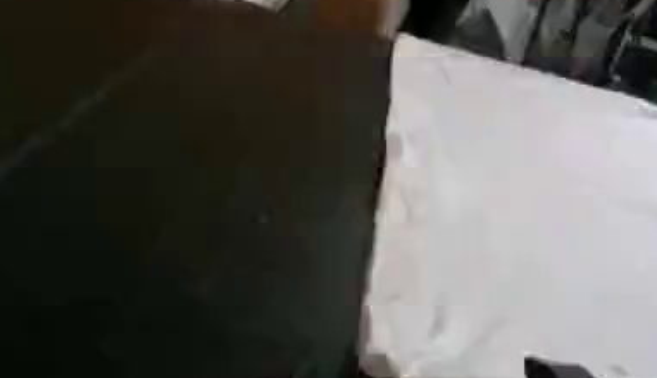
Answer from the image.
<question>Is it point (125, 170) or point (214, 109) that's closer to the camera?</question>
<answer>point (125, 170)</answer>
<question>what is distance between point (152, 232) and point (143, 87)
Answer in centimeters.</question>
<answer>17.9</answer>
<question>How far is it from point (445, 68) over to point (56, 346), in centimeters?</question>
<answer>46.5</answer>
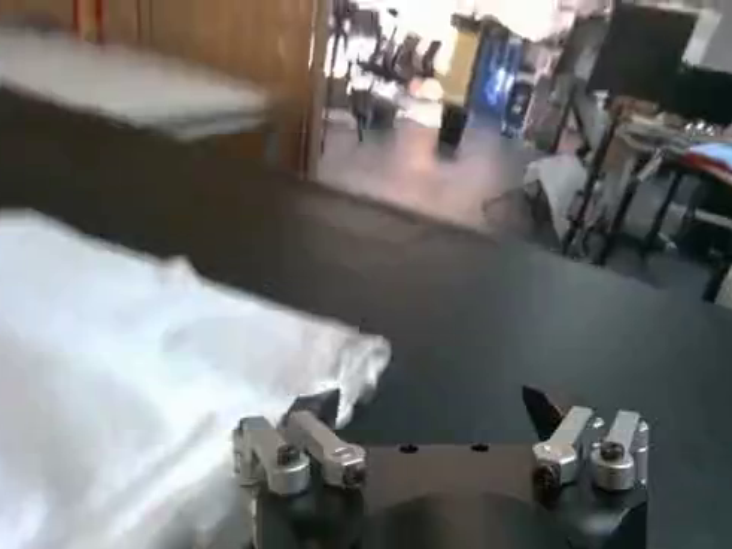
<question>Is it point (433, 397) or point (185, 251) that's closer to the camera?</question>
<answer>point (433, 397)</answer>
<question>what is distance between point (729, 354) and point (504, 273)
Answer in centimeters.</question>
<answer>20.9</answer>
<question>How far is it from point (450, 406) over to point (479, 334), in centimeters?</question>
<answer>8.6</answer>
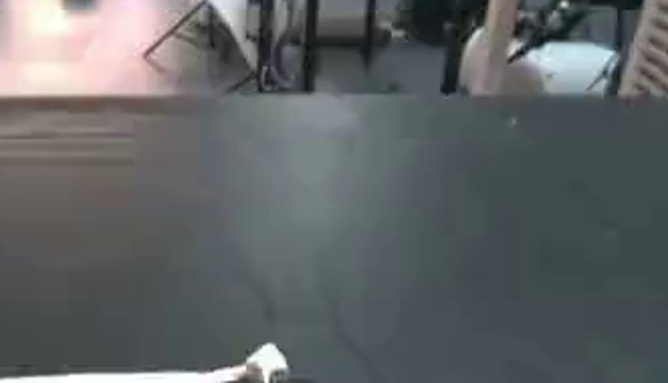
<question>Is it point (576, 144) or point (505, 357) that's closer to the camera?</question>
<answer>point (505, 357)</answer>
<question>what is distance between point (505, 357) and point (249, 162)
Answer in centimeters.</question>
<answer>19.9</answer>
<question>How far is it from point (162, 261) over to point (576, 144), in centimeters?</question>
<answer>28.7</answer>
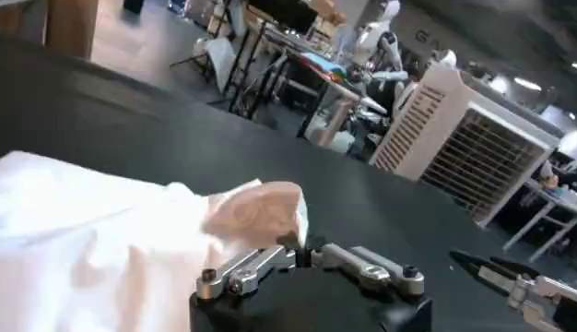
<question>Is it point (474, 141) or point (434, 35) that's closer to the camera?</question>
<answer>point (474, 141)</answer>
<question>what is distance between point (418, 29) and point (474, 141)
Answer in centimeters.</question>
<answer>519.0</answer>
<question>How far is it from point (521, 285) over to point (434, 35), in centimeters?</question>
<answer>638.8</answer>
